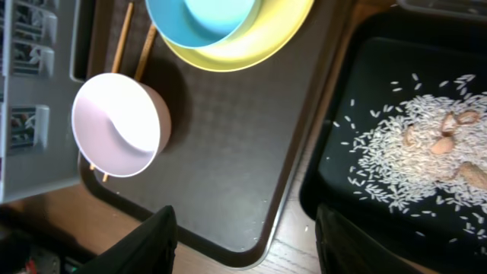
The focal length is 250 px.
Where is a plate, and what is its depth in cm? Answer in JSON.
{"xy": [230, 56], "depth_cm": 26.9}
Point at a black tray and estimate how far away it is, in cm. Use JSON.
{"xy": [403, 44], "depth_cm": 21.9}
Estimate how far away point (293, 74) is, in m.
0.255
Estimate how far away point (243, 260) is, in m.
0.297
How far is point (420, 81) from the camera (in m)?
0.218
